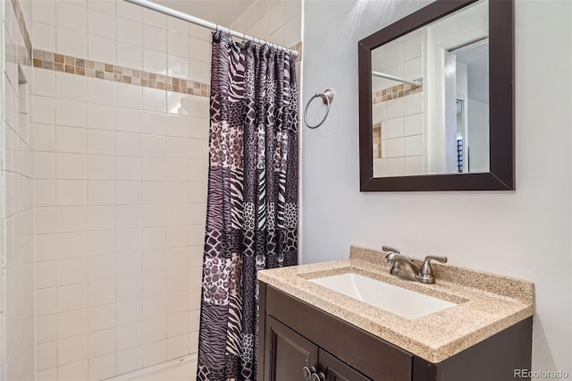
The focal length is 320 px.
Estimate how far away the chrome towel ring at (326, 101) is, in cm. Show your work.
Endpoints: (327, 88), (314, 129)
Physical size: about 21.7 cm
Size in the image = sqrt((327 - 314)^2 + (129 - 88)^2) = 43 px
Distance = focal length * physical size / size in the image = 320 * 21.7 / 43 = 161.5 cm
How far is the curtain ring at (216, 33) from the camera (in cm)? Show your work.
Endpoints: (216, 25), (216, 42)
Physical size: about 8.1 cm
Size in the image = 42 - 25 = 17 px
Distance = focal length * physical size / size in the image = 320 * 8.1 / 17 = 152.5 cm
